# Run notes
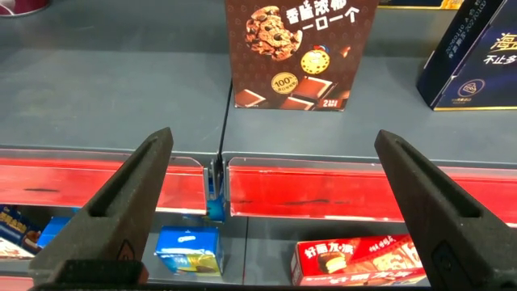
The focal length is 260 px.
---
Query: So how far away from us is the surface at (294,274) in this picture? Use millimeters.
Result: 485
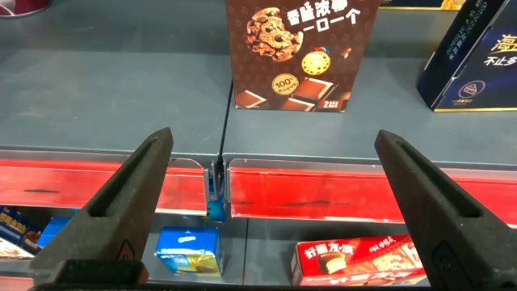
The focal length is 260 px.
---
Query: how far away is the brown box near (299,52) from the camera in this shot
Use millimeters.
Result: 185
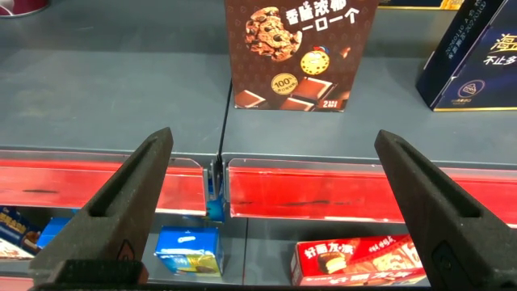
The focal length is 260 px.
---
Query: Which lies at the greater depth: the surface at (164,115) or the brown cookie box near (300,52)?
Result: surface at (164,115)
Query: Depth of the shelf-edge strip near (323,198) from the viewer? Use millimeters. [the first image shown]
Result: 200
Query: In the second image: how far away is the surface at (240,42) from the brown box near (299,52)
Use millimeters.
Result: 42
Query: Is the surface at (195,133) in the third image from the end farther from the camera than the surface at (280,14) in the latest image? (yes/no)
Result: yes
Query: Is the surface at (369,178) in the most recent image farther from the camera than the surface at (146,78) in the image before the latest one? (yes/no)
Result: no
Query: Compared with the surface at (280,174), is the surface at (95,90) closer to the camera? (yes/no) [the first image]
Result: no
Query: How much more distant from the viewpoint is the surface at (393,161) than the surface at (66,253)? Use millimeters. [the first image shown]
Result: 47
